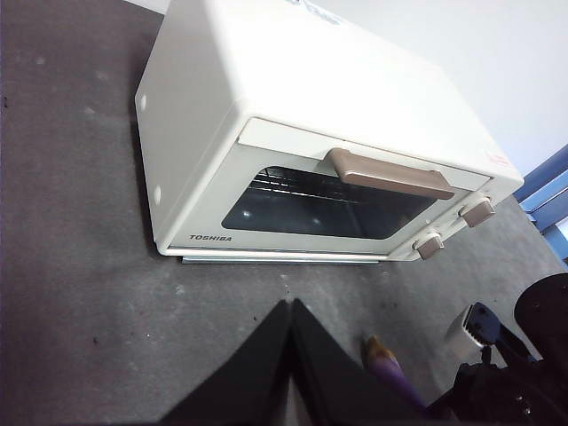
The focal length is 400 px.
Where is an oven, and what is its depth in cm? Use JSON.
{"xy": [293, 106], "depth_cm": 27.0}
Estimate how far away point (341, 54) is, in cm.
37.5
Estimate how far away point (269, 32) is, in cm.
31.9
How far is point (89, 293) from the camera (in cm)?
33.2
